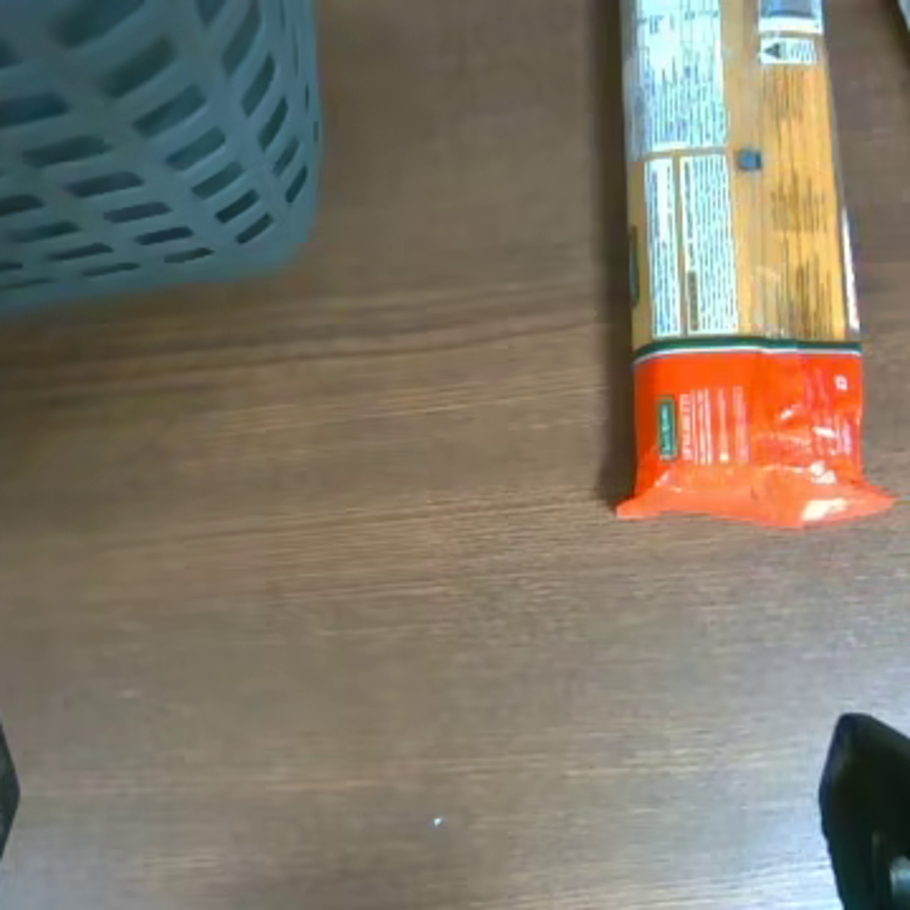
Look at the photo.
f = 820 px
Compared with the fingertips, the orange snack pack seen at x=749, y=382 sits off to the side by 122 mm right.
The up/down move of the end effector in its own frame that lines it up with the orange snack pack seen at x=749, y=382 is 32 mm down.
